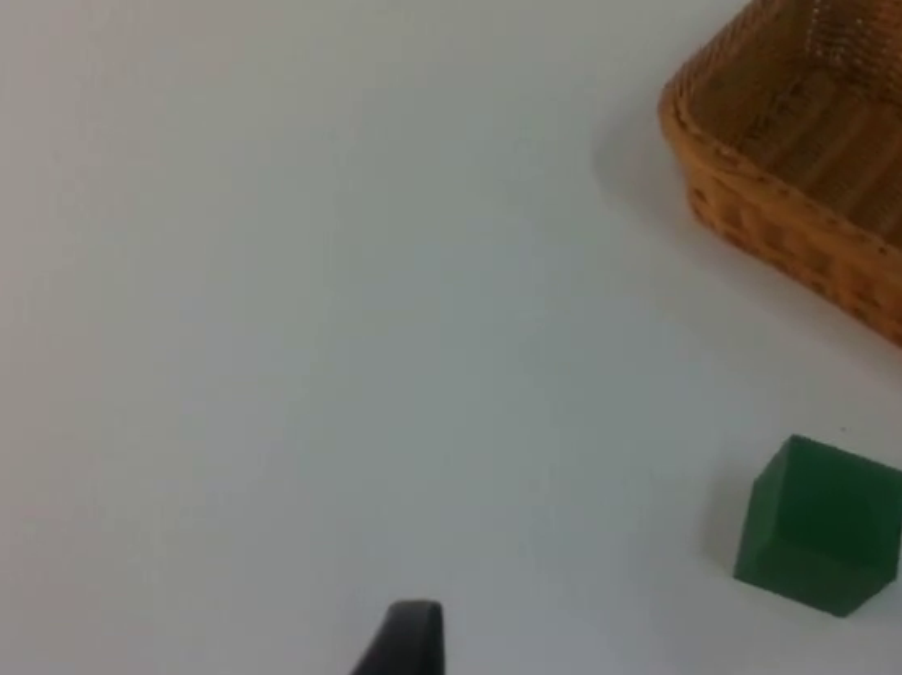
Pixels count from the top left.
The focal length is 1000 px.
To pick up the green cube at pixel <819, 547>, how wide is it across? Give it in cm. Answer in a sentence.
To fit around the green cube at pixel <819, 547>, the fingers should spread 6.4 cm.

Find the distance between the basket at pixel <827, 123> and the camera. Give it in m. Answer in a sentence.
Relative to the camera, the basket at pixel <827, 123> sits at a depth of 0.572 m.

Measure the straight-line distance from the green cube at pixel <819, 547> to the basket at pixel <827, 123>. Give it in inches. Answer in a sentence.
Measured point to point, the green cube at pixel <819, 547> and the basket at pixel <827, 123> are 11.4 in apart.

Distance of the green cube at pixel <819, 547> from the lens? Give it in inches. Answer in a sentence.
In this image, the depth of the green cube at pixel <819, 547> is roughly 15.2 in.

